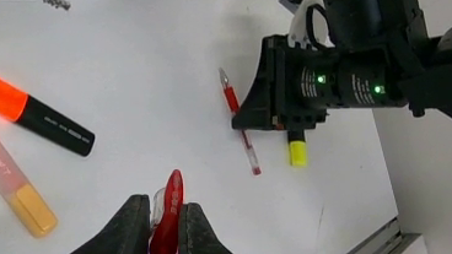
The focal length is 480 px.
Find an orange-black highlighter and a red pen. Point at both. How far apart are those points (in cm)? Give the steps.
Orange-black highlighter: pixel (6, 101), depth ≈ 38.7 cm
Red pen: pixel (230, 96), depth ≈ 58.5 cm
Difference across the image ≈ 20.1 cm
Depth difference = 58.5 - 38.7 = 19.8 cm
Straight-line distance = √(difference across the image² + depth difference²) = √(20.1² + 19.8²) = 28.2 cm
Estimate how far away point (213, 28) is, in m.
0.591
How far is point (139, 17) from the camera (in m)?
0.516
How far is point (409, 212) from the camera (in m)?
0.875
